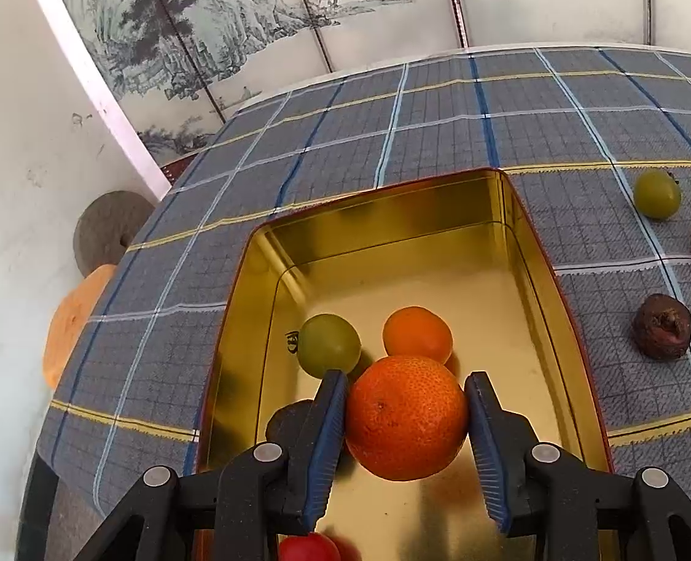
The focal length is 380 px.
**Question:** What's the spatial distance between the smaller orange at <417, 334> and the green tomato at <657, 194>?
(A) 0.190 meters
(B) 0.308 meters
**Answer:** A

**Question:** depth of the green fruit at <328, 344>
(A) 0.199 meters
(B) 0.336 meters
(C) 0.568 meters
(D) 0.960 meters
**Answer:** A

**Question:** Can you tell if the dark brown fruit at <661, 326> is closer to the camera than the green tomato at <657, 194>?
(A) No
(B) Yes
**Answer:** B

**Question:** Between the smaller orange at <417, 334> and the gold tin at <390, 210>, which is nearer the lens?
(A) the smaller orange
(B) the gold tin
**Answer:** A

